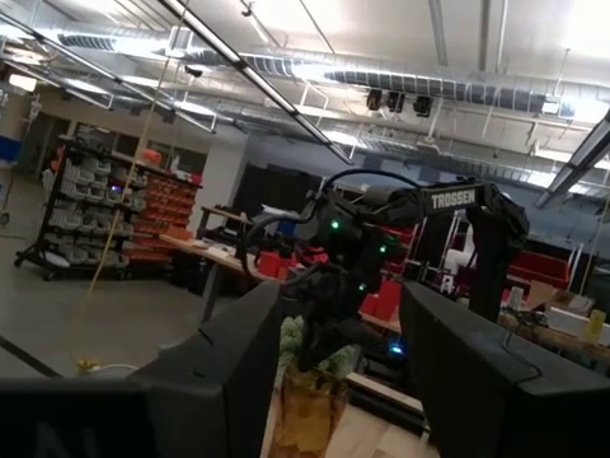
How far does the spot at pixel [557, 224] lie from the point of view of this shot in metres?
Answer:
4.78 m
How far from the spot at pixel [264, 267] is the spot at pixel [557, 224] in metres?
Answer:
3.69 m
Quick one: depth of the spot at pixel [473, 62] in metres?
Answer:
3.46 m
